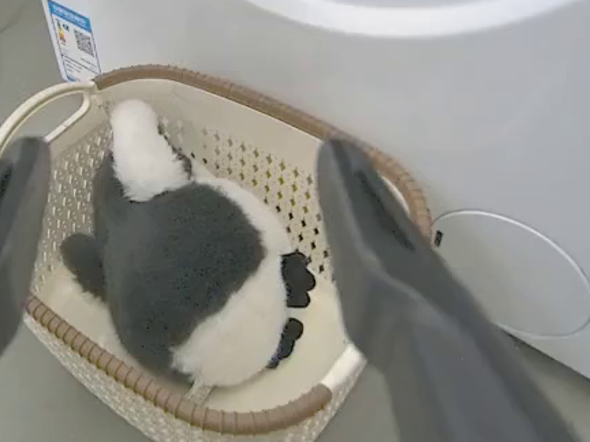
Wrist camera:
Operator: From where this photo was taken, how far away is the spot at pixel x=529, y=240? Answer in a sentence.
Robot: From the viewpoint of this photo, the spot at pixel x=529, y=240 is 48 cm away.
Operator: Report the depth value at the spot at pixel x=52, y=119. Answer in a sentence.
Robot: Looking through the camera, the spot at pixel x=52, y=119 is about 52 cm away.
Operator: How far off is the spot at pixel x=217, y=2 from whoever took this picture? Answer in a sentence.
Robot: Seen from the camera, the spot at pixel x=217, y=2 lies at a depth of 49 cm.
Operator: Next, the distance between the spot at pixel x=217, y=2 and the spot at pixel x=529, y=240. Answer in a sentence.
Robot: The segment joining the spot at pixel x=217, y=2 and the spot at pixel x=529, y=240 has a length of 27 cm.
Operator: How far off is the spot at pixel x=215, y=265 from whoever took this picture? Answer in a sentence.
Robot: The camera is separated from the spot at pixel x=215, y=265 by 46 cm.
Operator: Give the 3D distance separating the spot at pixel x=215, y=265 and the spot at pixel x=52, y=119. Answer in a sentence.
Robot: The distance separating the spot at pixel x=215, y=265 and the spot at pixel x=52, y=119 is roughly 19 cm.
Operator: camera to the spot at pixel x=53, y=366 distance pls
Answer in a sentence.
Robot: From the lens, the spot at pixel x=53, y=366 is about 54 cm away.
